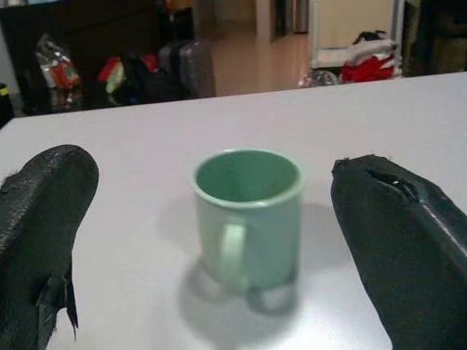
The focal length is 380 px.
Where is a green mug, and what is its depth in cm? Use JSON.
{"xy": [247, 215], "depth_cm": 23.9}
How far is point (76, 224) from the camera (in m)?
0.086
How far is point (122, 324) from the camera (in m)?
0.266
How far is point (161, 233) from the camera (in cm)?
34.6
